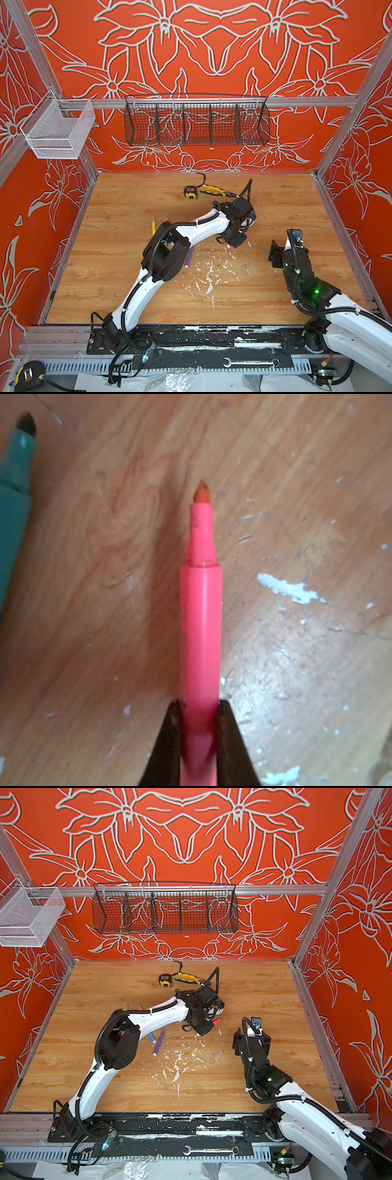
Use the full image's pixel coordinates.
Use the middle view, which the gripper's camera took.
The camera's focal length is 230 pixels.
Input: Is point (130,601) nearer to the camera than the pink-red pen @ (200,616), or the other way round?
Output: pink-red pen @ (200,616)
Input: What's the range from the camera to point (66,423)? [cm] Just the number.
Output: 9.0
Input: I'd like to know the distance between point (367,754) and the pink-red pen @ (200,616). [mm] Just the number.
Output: 117
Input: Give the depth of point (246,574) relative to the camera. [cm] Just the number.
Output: 10.2
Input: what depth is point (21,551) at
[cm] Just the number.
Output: 9.7
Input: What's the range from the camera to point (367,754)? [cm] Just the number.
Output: 11.9
